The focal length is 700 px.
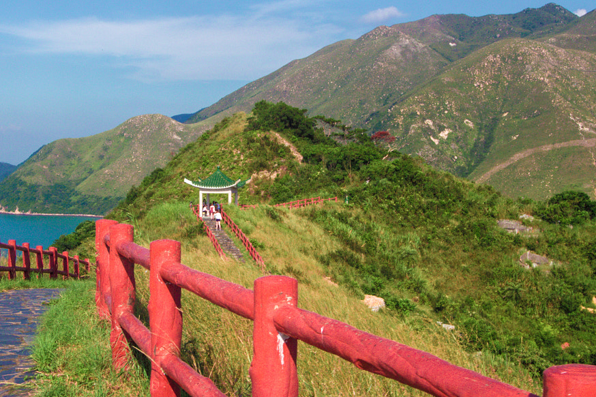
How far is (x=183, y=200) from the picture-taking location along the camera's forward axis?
115 feet

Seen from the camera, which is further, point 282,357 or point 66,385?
point 66,385

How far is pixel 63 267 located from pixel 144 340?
18776 millimetres

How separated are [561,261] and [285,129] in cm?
2679

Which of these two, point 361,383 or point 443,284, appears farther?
point 443,284

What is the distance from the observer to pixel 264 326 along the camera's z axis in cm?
284

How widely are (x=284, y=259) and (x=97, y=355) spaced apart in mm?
18439

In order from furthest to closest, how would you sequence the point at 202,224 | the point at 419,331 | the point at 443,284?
the point at 443,284 > the point at 202,224 > the point at 419,331

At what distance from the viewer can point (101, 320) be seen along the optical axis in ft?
22.2

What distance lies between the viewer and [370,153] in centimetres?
4828

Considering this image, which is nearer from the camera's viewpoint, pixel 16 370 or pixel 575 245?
pixel 16 370

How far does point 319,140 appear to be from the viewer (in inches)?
2186

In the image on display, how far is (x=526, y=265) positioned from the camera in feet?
108

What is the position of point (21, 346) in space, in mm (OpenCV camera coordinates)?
(-2859, 1531, 6919)

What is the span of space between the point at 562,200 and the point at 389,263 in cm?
1852

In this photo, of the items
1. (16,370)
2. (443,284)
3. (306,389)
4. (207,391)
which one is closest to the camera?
(207,391)

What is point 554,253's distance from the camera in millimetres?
34819

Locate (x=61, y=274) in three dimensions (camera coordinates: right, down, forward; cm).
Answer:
(-736, 238, 2101)

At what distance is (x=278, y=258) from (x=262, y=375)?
21.1 m

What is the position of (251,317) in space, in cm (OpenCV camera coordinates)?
(-21, 52, 301)

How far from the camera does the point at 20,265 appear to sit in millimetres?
19630

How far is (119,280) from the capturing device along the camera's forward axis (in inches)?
201

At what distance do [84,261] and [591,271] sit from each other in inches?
887
